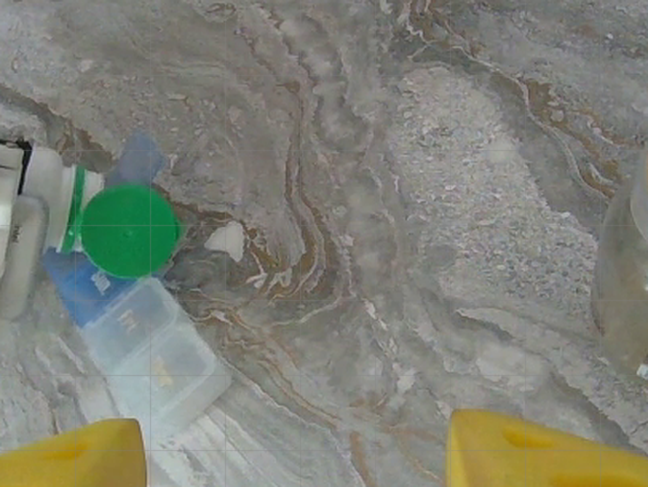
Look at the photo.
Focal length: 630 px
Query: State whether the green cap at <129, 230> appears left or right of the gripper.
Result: left
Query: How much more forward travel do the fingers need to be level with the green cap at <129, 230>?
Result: 0.144 m
